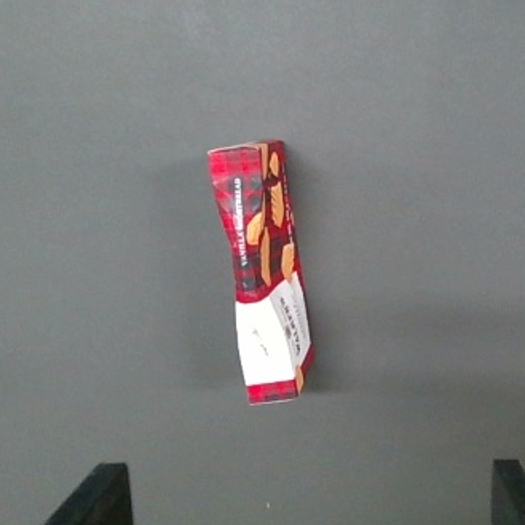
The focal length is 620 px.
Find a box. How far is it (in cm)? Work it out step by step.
Position in the image: (246, 171)
Opposite edges: (245, 145), (281, 399)
Size in pixels = sqrt((281 - 245)^2 + (399 - 145)^2) = 257 px
True size: about 21.0 cm
Depth = focal length * true size / size in pixels = 620 * 21.0 / 257 = 50.7 cm
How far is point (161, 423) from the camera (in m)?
0.631
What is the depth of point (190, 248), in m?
0.591
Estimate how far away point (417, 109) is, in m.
0.557
